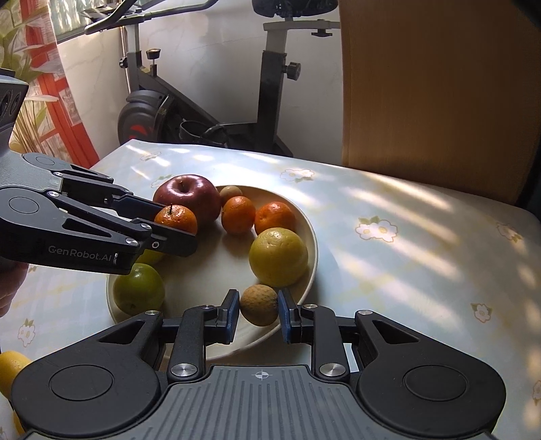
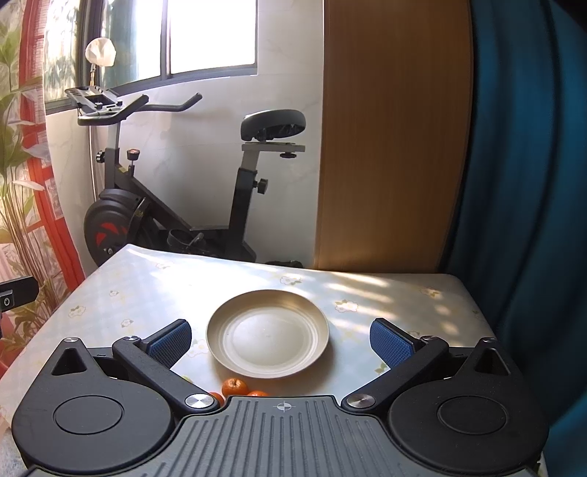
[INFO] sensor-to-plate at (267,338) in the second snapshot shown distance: 44 centimetres
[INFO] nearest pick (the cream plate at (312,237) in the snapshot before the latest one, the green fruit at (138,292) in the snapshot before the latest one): the green fruit
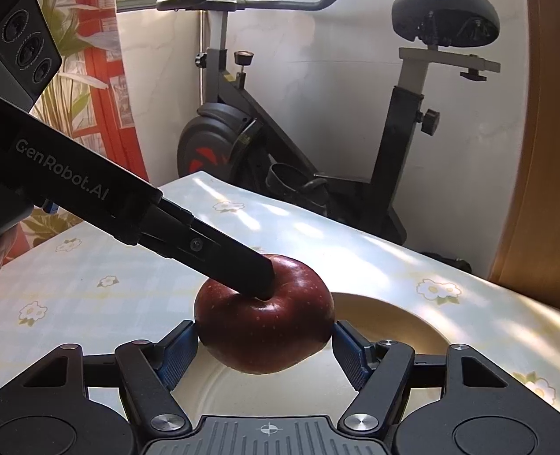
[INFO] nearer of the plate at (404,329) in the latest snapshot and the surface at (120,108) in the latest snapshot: the plate at (404,329) in the latest snapshot
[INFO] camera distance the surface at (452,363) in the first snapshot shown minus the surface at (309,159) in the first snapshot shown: -100 centimetres
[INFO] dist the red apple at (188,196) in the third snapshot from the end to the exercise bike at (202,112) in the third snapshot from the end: 70 centimetres
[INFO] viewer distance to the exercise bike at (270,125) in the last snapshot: 87 centimetres
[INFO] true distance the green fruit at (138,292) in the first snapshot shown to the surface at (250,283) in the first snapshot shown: 9 centimetres
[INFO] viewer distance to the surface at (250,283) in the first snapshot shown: 21 centimetres
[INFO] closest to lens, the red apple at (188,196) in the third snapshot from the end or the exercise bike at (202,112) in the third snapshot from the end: the red apple
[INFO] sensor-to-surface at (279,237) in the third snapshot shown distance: 39 centimetres
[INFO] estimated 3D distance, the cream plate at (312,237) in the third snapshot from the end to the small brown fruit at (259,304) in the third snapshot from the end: 9 centimetres
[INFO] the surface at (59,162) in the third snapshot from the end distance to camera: 15 centimetres
